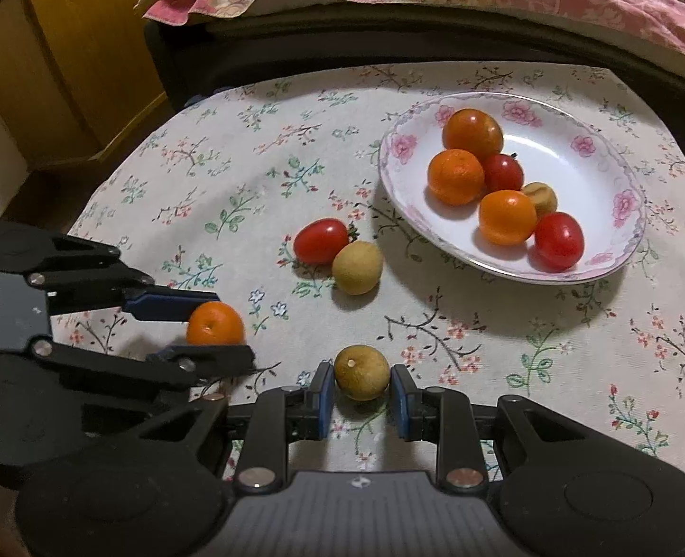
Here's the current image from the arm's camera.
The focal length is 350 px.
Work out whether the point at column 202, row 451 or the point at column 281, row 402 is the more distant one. The point at column 281, row 402.
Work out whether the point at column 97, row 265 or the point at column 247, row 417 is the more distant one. The point at column 97, row 265.
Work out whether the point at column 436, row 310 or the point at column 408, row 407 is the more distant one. The point at column 436, row 310.
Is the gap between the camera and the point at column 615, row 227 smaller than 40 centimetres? Yes.
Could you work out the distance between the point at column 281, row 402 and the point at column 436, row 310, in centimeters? 12.1 centimetres.
